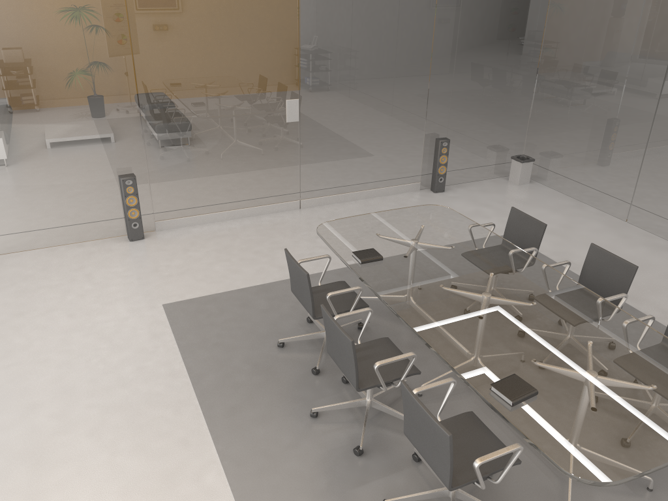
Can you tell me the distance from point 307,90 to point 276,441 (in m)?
4.10

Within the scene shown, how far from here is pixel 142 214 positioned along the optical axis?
246 inches

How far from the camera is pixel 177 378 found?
415 cm

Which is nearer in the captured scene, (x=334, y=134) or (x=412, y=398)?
(x=412, y=398)

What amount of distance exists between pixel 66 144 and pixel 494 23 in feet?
16.9

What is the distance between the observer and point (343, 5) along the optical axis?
6.22 metres

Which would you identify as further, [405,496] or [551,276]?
[551,276]

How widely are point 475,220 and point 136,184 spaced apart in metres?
3.82

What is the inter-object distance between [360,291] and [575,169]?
182 inches

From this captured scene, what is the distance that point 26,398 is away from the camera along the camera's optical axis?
3929 millimetres

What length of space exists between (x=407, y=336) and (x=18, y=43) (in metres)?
4.25

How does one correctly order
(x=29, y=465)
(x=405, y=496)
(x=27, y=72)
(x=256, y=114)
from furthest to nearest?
(x=256, y=114)
(x=27, y=72)
(x=29, y=465)
(x=405, y=496)

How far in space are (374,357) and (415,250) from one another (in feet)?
3.53

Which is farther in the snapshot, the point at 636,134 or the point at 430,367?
the point at 636,134

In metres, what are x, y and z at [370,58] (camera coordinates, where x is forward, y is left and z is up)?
(6.60, -0.41, 2.19)

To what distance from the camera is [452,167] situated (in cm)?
778

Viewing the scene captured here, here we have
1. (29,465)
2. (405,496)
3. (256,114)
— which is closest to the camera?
(405,496)

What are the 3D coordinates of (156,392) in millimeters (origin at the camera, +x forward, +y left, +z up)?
(4011, 1228, -984)

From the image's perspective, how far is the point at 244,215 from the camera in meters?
6.74

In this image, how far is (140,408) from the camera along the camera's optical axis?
3.86 m

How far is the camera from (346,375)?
3504mm

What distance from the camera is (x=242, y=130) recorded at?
6317 mm

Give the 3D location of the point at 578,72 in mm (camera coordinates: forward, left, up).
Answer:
(7116, -3013, 2187)
